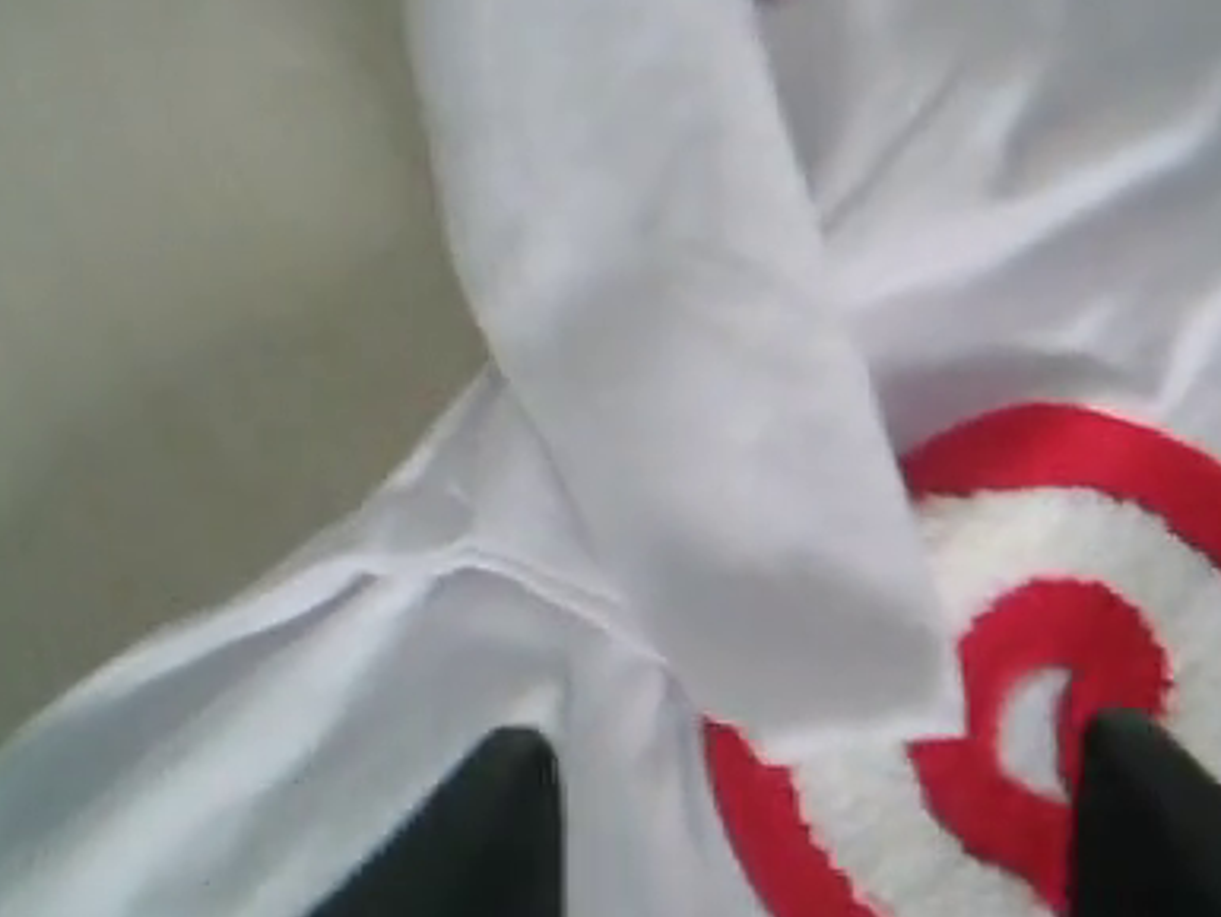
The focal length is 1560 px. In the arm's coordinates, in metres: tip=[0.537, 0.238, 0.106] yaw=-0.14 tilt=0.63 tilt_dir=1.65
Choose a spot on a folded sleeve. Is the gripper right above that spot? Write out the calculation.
Folded sleeve: at (664, 353)
Spot straight below the gripper: (908, 837)
Gap right in the image ≈ -0.037 m
Gap up in the image ≈ 0.068 m
Image right, in the arm's axes = (cos(yaw), sin(yaw)) = (cos(-0.14), sin(-0.14)) = (0.990, -0.140)
Image up, in the arm's axes = (-sin(yaw), cos(yaw)) = (0.140, 0.990)
Move = gap right × image right + gap up × image up = -0.037 × (0.990, -0.140) + 0.068 × (0.140, 0.990) = (-0.027, 0.073) m
Goal = tip + move = (0.537, 0.238) + (-0.027, 0.073) = (0.510, 0.311) m
Length of the move = √((-0.027)² + 0.073²) = 0.078 m
Lined up (within 0.02 m)? 0.078 ≥ 0.02, so no
